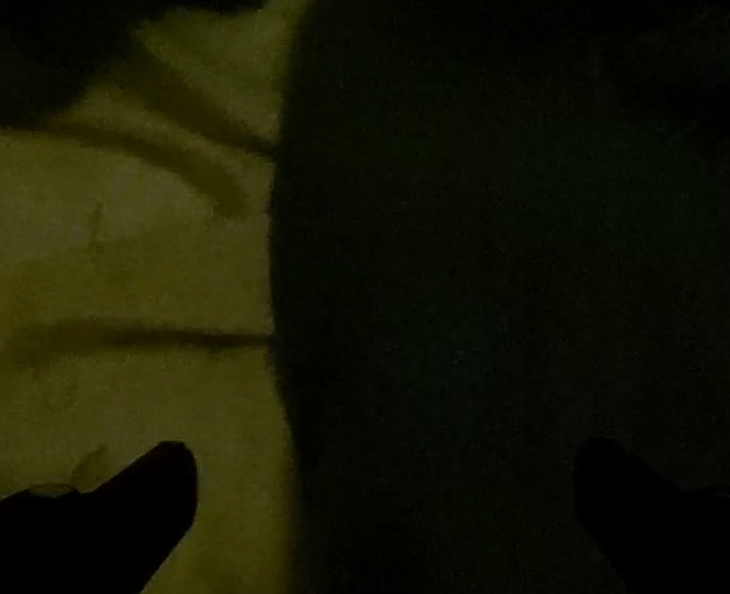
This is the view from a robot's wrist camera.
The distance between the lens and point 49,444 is 7.4 inches.
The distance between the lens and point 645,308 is 10.3 inches.
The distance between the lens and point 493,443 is 9.4 inches.
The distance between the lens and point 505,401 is 9.5 inches.
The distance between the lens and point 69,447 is 7.5 inches.
